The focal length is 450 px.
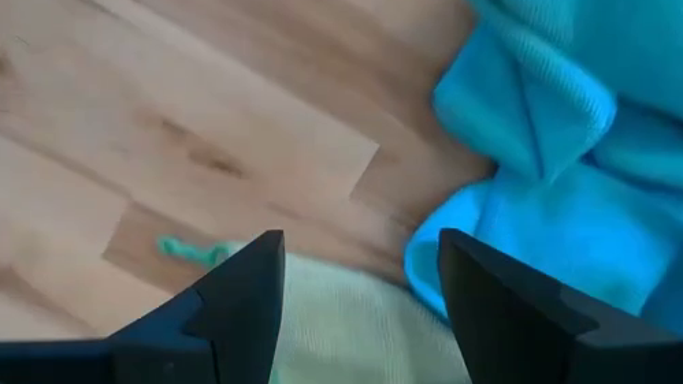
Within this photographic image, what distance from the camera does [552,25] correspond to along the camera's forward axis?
0.196m

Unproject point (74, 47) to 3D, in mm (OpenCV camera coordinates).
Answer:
(-135, -73, 216)

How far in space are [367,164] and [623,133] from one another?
12.9cm

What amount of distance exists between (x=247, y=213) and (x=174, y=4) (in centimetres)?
11.4

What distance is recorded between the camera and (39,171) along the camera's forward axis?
0.229 meters

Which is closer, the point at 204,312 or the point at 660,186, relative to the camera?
the point at 204,312

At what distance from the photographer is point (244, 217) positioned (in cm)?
24.4

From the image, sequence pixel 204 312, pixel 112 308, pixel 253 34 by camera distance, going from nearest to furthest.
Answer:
1. pixel 204 312
2. pixel 253 34
3. pixel 112 308

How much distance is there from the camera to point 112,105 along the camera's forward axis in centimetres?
22.4

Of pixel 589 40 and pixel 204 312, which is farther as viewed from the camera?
pixel 589 40

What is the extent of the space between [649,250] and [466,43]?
0.141 metres

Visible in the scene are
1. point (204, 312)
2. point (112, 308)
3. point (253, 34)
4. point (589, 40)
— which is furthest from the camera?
point (112, 308)

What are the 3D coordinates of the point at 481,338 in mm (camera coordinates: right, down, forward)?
(26, 28, 86)

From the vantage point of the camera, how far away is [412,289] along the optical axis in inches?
9.83

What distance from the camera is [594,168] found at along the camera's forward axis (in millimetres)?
234

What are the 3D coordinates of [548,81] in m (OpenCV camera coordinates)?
(0.095, -0.051, 0.205)

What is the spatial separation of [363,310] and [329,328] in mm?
20

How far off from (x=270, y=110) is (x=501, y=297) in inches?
7.01

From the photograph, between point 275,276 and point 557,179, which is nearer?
point 275,276

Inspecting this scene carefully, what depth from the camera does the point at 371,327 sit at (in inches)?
9.40

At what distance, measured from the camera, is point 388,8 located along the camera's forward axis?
0.225 m

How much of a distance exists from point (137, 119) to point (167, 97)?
0.065 ft

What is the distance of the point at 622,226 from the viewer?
232 mm
